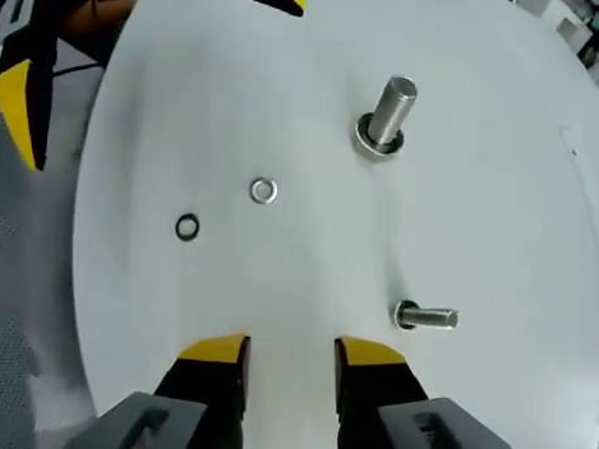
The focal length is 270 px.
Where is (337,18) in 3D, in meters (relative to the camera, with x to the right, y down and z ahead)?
(0.048, -0.232, 0.239)

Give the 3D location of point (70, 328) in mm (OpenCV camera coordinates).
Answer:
(-190, 90, 154)

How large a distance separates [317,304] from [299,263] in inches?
1.09

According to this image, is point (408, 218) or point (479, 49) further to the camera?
point (479, 49)

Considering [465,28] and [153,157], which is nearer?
[153,157]

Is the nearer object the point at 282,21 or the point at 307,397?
the point at 307,397

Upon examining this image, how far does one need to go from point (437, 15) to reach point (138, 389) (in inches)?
20.98

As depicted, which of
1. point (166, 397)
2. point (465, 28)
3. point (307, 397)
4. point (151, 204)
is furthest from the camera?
point (465, 28)

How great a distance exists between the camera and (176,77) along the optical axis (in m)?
0.21

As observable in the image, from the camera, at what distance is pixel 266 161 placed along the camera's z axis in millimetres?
185

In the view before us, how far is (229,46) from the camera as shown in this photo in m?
0.22

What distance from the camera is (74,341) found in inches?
6.03

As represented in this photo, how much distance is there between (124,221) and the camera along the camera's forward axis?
0.17 m

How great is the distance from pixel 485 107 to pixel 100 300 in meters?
0.39

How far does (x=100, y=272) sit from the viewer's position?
0.16 metres

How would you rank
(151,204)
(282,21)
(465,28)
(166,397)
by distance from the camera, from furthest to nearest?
(465,28)
(282,21)
(151,204)
(166,397)

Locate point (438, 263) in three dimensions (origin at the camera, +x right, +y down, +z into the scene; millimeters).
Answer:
(97, 27, 171)

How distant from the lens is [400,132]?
0.18 m

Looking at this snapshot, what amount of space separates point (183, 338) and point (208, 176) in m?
0.11

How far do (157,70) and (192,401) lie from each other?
0.898 feet

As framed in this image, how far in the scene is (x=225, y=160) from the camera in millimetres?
184

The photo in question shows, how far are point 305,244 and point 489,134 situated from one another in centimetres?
21.0

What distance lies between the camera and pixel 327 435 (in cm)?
13.7
